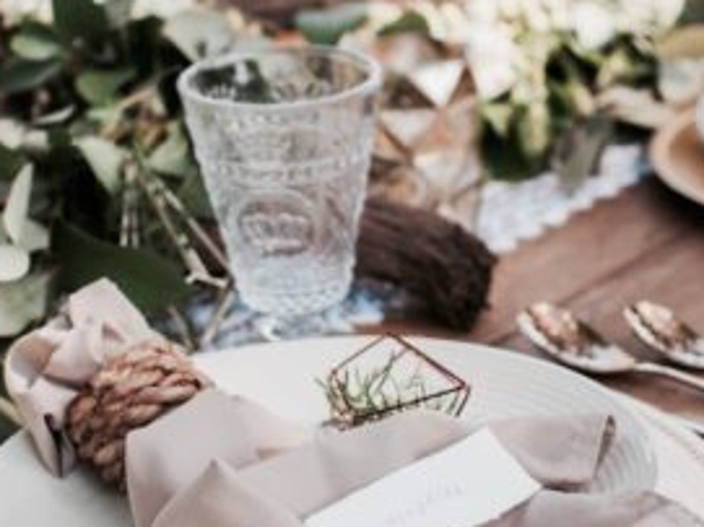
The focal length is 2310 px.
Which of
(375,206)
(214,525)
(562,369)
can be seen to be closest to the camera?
(214,525)

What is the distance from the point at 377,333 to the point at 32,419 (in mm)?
245

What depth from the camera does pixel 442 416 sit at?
0.86 metres

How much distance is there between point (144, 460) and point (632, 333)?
33 cm

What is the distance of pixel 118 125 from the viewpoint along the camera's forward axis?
1.16m

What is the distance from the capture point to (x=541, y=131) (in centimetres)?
129

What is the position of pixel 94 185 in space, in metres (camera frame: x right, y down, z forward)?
(-0.12, -0.04, 1.09)

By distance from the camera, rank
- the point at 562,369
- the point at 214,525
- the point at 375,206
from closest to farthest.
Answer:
1. the point at 214,525
2. the point at 562,369
3. the point at 375,206

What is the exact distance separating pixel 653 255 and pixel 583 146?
0.11m

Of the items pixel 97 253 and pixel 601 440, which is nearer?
pixel 601 440

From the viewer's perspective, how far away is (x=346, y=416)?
93 cm

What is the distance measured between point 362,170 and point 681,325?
0.56 feet

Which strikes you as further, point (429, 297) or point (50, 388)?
point (429, 297)

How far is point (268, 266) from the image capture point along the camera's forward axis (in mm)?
1051

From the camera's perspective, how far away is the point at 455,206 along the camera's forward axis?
4.03 ft

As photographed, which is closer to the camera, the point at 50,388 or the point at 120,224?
the point at 50,388

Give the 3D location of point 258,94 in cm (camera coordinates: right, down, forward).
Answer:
(-4, -8, 106)

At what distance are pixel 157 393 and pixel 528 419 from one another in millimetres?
147

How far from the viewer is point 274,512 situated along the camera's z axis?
2.57 ft

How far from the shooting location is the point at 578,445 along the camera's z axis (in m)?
0.85

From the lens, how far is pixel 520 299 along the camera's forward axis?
3.77 feet

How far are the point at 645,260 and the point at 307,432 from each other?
14.1 inches

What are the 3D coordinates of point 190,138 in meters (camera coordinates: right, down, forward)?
(-0.07, -0.06, 1.08)
